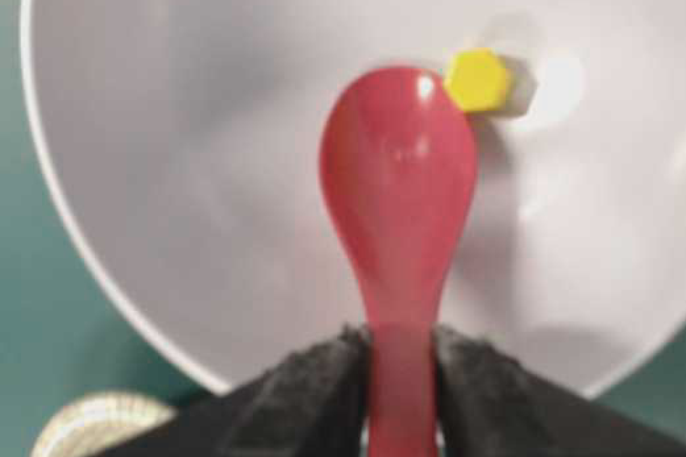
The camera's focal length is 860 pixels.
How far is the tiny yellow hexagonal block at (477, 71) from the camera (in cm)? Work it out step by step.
Actual size ≈ 1.5 cm
Opposite edges: (477, 49), (477, 111)
Size in the image = 111 - 49 = 62 px
Depth = focal length × actual size / size in the image = 860 × 1.5 / 62 = 20.8 cm
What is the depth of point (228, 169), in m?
0.23
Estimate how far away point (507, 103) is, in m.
0.23
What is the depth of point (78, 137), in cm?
20.0
